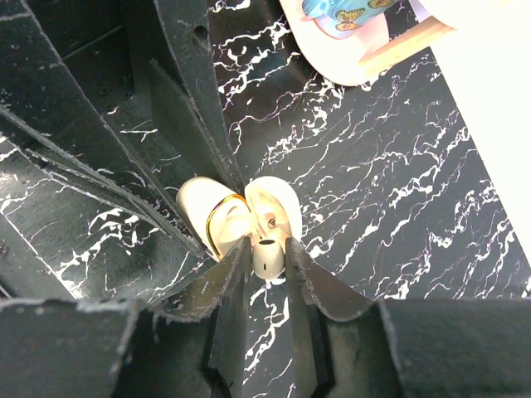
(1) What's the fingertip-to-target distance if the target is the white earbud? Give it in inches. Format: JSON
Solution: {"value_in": 0.3}
